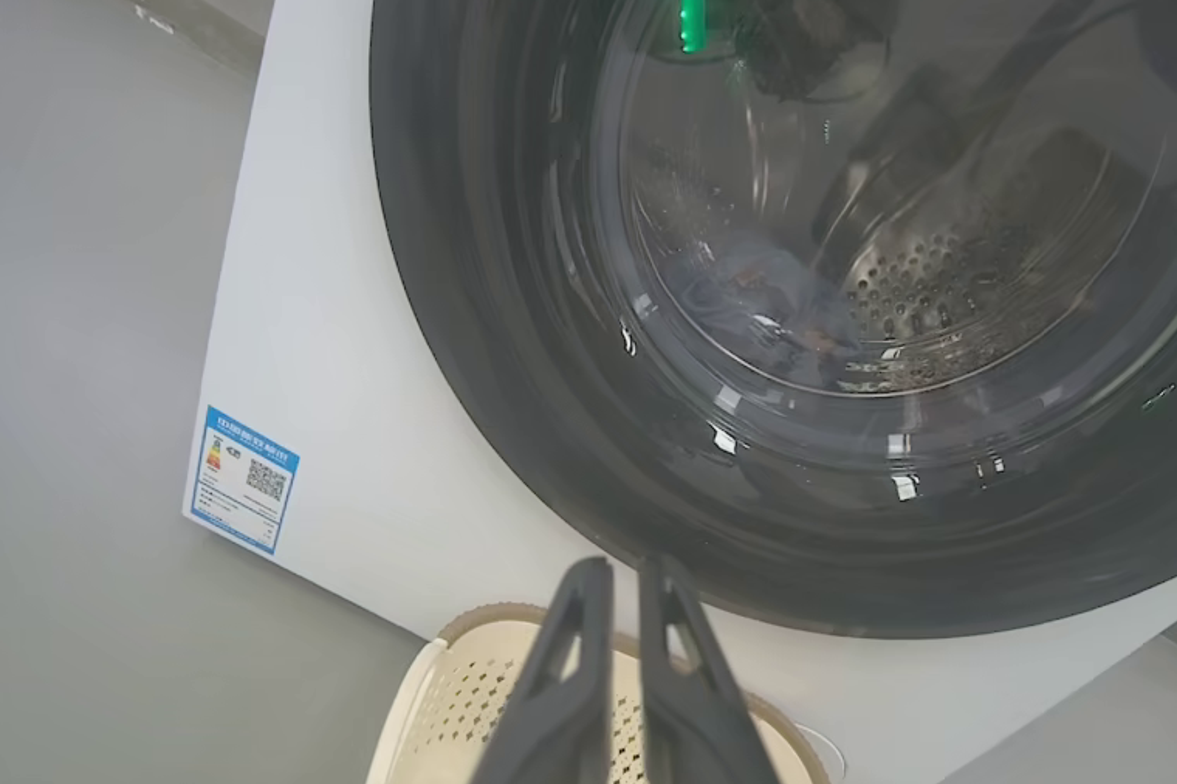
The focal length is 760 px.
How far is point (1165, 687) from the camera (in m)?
1.155
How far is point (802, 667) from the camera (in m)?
0.504
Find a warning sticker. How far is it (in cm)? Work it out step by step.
Pixel: (245, 474)
Opposite edges: (197, 468), (289, 493)
Span in the image = √((289 − 197)² + (493 − 468)²) = 95 px
Physical span ≈ 6.8 cm
Depth = focal length × physical span / span in the image = 760 × 6.8 / 95 = 54.4 cm
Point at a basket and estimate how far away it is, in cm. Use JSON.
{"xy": [457, 725], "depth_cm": 50.8}
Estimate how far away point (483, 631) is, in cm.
47.0
